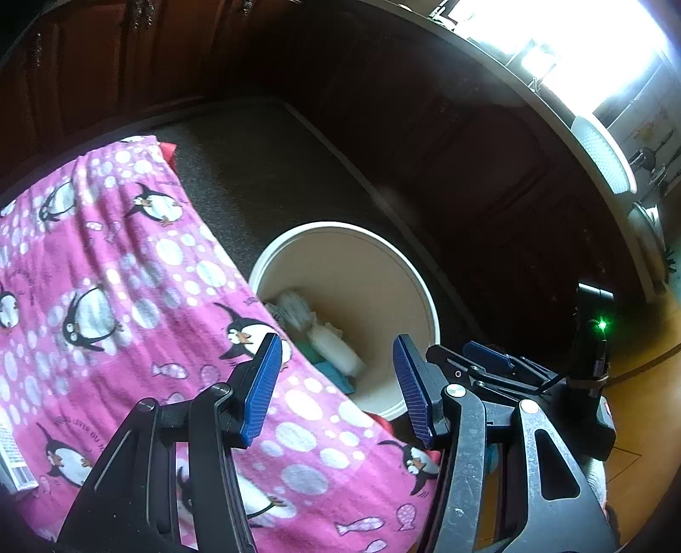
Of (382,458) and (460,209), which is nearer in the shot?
(382,458)

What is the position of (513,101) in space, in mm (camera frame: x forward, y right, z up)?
(521, 530, 534)

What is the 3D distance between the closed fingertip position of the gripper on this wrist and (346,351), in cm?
36.6

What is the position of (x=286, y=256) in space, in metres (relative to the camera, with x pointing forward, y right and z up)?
(0.347, -0.069, 0.029)

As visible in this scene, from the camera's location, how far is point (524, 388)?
0.139 metres

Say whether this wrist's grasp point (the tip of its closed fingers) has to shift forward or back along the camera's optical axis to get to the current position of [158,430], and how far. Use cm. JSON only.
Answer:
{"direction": "back", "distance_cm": 7.6}

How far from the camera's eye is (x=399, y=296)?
414mm

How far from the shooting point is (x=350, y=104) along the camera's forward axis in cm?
95.1

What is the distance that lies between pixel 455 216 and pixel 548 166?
1.350 ft

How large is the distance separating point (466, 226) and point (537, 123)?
1.564 ft

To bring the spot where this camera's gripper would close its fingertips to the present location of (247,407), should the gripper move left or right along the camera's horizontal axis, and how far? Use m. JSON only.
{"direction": "left", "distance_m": 0.028}

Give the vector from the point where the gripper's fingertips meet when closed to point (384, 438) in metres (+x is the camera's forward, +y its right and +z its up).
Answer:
(0.016, 0.030, -0.069)

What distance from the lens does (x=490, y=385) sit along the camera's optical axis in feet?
0.459

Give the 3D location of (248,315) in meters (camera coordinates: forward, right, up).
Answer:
(0.177, -0.063, -0.026)

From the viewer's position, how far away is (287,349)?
7.06 inches

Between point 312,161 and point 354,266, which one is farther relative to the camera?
point 312,161

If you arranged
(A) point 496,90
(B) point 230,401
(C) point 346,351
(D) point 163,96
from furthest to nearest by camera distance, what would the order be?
(D) point 163,96 → (A) point 496,90 → (C) point 346,351 → (B) point 230,401

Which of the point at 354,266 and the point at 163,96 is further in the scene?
the point at 163,96

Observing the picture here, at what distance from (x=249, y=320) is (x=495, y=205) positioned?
88.2cm

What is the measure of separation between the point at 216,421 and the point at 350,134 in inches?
47.11

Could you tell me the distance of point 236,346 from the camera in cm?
15.7

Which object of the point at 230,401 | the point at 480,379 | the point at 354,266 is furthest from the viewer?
the point at 354,266

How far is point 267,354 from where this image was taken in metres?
0.103

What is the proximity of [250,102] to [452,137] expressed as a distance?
3.306 ft

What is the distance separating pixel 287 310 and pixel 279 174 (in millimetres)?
722

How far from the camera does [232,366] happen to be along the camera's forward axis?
147 millimetres

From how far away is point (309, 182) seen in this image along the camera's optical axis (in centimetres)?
103.6
